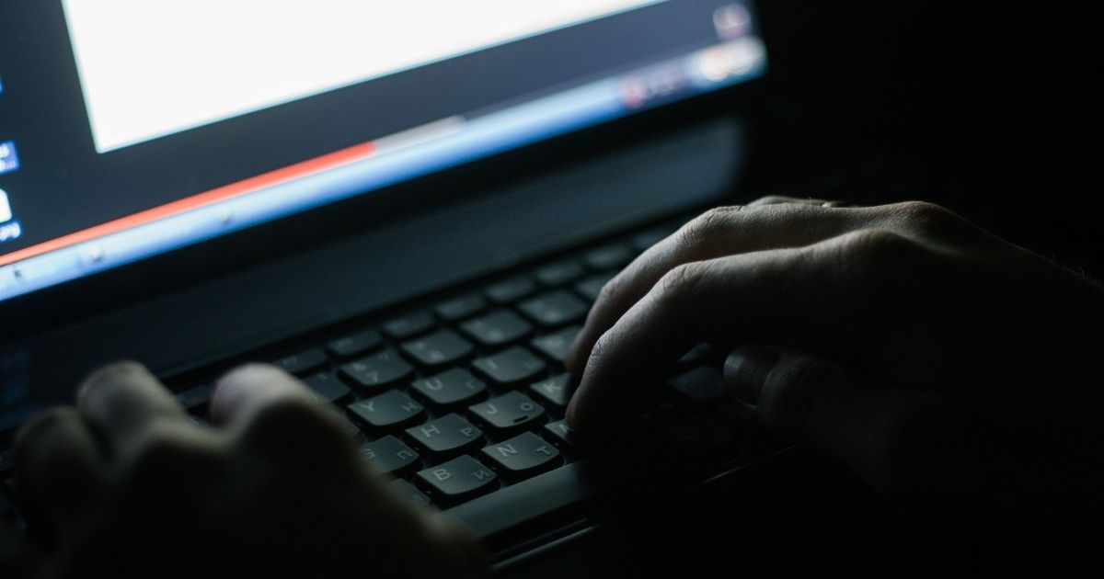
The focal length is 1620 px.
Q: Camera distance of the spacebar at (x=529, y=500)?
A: Approx. 0.332 m
